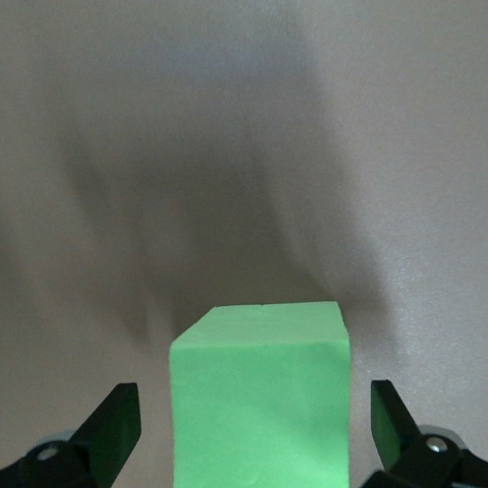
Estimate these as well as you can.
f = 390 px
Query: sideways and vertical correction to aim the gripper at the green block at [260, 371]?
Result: right: 0.004 m / up: 0.025 m
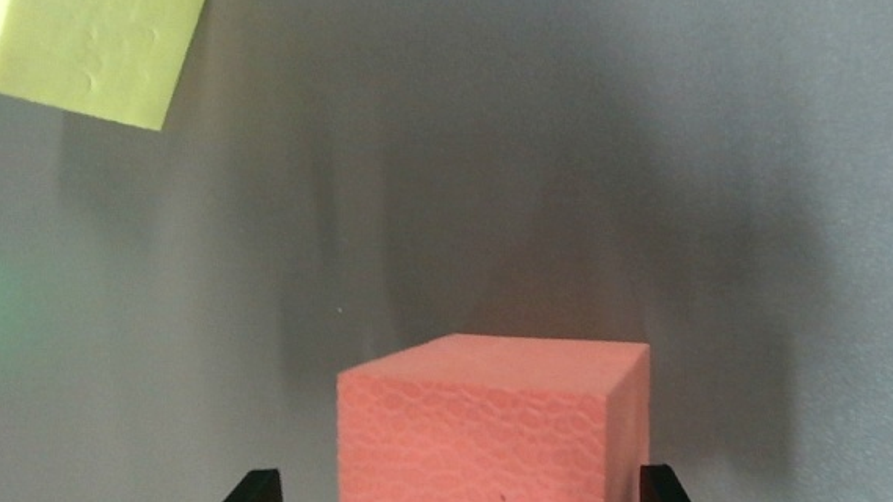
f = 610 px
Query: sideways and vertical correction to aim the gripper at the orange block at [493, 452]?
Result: right: 0.009 m / up: 0.027 m
